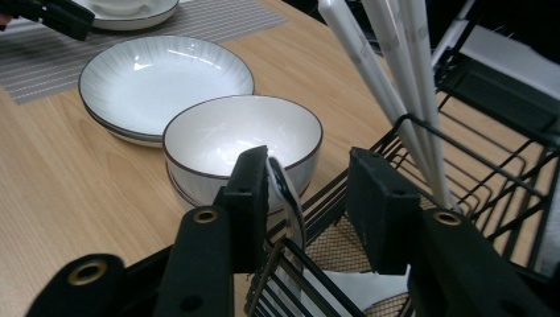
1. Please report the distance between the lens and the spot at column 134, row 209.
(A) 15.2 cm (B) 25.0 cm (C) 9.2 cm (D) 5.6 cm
B
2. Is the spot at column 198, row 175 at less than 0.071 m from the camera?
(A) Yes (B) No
B
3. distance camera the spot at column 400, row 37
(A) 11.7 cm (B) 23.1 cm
A
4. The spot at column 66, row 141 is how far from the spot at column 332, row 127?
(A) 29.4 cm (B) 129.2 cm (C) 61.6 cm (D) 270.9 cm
A
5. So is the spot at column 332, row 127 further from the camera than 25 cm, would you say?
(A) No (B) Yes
B
